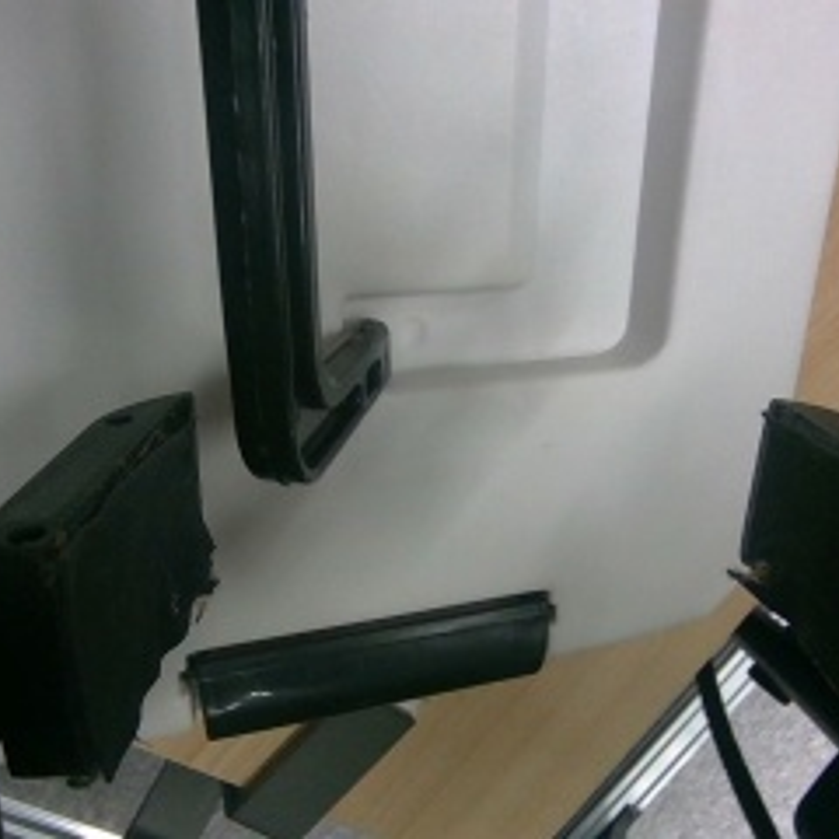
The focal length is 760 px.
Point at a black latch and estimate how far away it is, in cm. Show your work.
Pixel: (365, 662)
Endpoints: (194, 698), (548, 632)
Span in pixels = sqrt((548 - 194)^2 + (698 - 632)^2) = 360 px
Actual span ≈ 6.6 cm
Distance from the camera = focal length * actual span / span in pixels = 760 * 6.6 / 360 = 13.9 cm
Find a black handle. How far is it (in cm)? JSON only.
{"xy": [277, 263], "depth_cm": 6.6}
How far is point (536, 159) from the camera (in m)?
0.123
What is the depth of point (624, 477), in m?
0.145
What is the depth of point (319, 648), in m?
0.135
